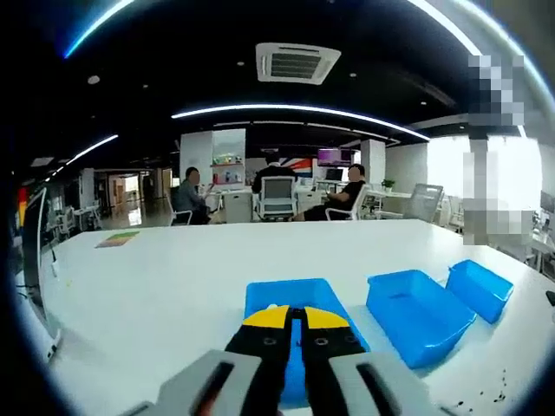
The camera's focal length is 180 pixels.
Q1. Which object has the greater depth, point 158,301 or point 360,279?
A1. point 360,279

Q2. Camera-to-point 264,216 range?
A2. roughly 2428 millimeters

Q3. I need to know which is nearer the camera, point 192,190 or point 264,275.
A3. point 264,275

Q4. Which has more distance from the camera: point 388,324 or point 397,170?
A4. point 397,170

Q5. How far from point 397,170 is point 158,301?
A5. roughly 5726 millimeters

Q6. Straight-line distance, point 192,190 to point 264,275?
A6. roughly 2371 millimeters

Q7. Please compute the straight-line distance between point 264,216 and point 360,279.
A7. roughly 2129 millimeters

